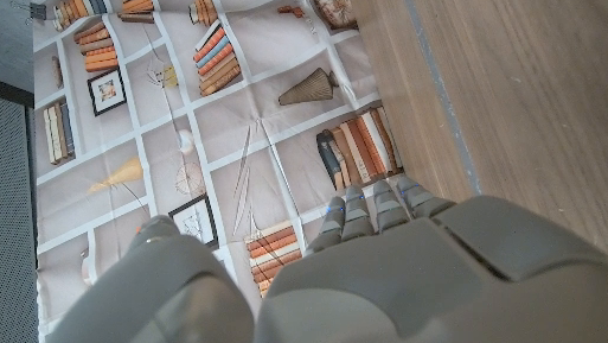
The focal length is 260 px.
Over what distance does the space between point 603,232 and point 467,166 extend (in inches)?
5.35

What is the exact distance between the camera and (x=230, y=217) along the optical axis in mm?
563

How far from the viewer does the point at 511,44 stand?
0.17m

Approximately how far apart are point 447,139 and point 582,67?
0.576 feet

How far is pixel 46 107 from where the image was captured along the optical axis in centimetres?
74.4

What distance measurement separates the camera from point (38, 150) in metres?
0.72

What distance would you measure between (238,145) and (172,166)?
0.541 feet

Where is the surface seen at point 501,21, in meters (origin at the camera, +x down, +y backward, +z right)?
(-0.091, -0.170, 0.132)

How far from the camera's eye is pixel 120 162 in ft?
2.15

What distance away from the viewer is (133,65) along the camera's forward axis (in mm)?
711

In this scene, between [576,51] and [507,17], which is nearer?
[576,51]

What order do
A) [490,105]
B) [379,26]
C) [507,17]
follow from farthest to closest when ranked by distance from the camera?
[379,26] → [490,105] → [507,17]

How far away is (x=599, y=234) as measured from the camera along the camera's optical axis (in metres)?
0.14

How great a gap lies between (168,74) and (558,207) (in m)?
0.76

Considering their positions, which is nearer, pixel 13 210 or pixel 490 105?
pixel 490 105

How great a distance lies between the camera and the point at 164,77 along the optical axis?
68.1 centimetres

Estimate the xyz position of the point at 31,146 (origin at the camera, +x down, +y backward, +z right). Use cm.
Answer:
(-10.4, -126.3, -124.1)

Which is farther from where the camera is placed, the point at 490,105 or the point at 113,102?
the point at 113,102

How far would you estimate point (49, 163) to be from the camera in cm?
70.2

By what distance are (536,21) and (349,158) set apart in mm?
399

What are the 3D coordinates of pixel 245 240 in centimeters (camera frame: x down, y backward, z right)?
(13.0, -54.6, -11.8)

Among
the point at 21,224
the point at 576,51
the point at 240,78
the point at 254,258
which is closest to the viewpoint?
the point at 576,51

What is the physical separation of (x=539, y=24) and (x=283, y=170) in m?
0.46
